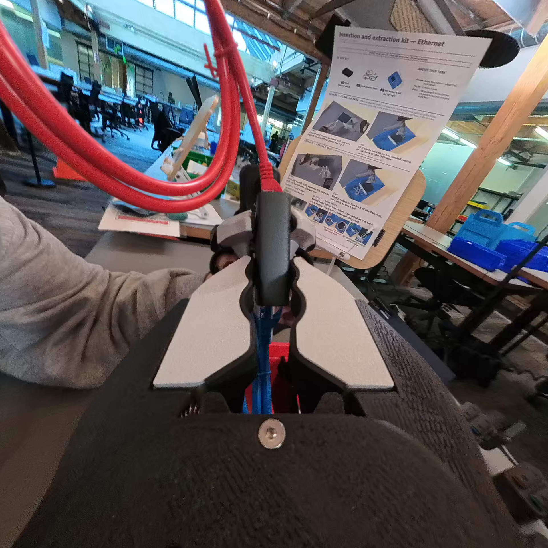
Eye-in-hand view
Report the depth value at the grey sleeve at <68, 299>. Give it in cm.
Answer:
25.7cm.
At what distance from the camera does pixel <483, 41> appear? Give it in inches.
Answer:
15.0in.
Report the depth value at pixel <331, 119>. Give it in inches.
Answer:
21.9in.
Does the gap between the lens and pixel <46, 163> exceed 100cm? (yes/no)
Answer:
Yes.
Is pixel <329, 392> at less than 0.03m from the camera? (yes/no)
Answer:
No.
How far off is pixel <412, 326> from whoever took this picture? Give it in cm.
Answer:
202.4cm.
